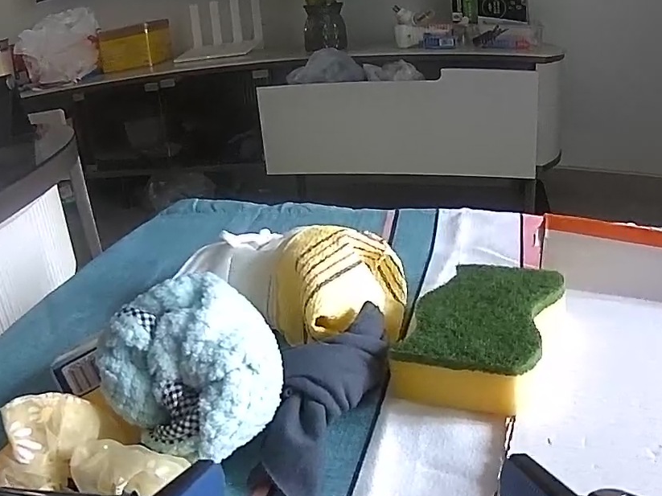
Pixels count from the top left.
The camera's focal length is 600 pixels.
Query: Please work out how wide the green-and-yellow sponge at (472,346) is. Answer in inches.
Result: 2.5
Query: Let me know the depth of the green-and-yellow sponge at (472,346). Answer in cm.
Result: 27.0
